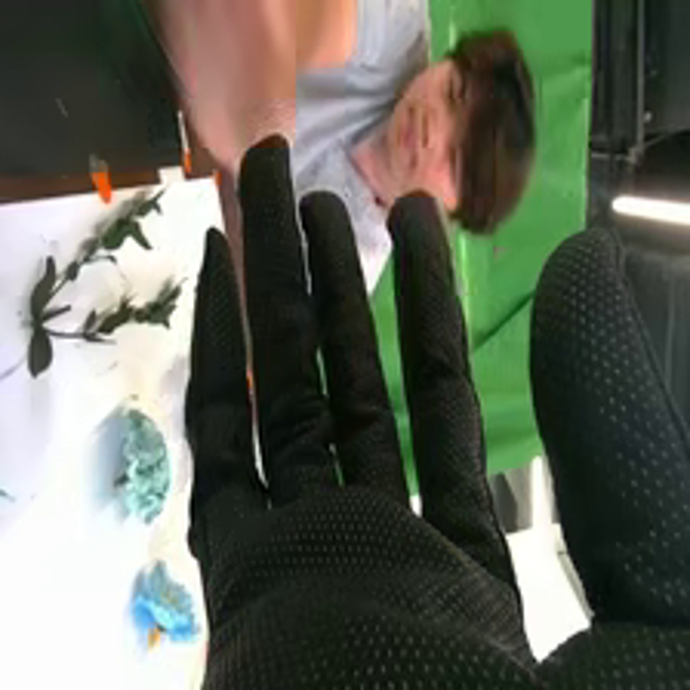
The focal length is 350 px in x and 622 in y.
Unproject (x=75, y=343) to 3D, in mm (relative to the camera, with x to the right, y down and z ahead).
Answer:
(-168, 0, 212)

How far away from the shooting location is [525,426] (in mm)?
1793

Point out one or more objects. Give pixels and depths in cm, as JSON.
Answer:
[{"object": "blue flower", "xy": [164, 602], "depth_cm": 24.7}, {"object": "pale teal flower", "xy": [143, 463], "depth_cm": 23.3}]

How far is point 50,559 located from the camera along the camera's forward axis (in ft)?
0.613

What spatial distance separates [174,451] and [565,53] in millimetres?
1773

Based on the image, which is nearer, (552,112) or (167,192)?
(167,192)

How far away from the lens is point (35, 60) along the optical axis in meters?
0.200

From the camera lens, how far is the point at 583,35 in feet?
4.833

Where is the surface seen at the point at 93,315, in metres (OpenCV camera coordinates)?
(-0.168, -0.010, 0.227)

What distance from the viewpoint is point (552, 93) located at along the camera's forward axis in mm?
1526

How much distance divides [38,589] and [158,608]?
76 millimetres

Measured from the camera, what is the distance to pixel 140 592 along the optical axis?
0.804ft

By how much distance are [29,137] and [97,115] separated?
57mm

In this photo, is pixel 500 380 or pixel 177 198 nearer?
pixel 177 198

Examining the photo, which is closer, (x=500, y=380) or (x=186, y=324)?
(x=186, y=324)

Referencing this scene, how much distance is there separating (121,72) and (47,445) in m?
0.173

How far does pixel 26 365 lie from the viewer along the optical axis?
18.1 centimetres

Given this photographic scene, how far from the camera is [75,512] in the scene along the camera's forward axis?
7.96 inches
